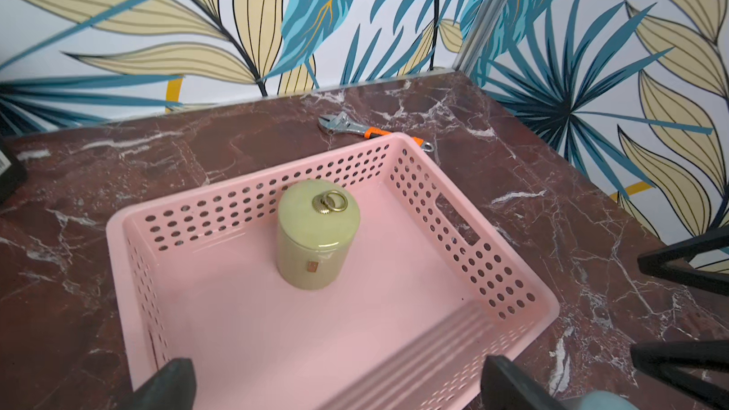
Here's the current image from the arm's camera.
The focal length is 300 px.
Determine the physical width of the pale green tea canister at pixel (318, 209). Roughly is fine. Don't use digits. Seven centimetres
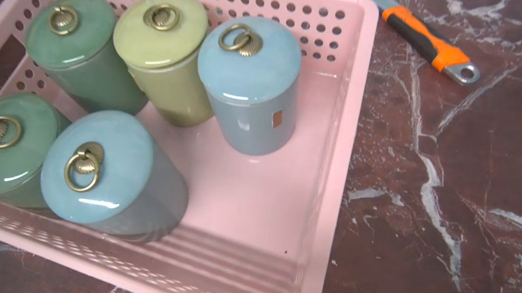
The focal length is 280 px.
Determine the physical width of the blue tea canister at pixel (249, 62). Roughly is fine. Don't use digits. Seven centimetres
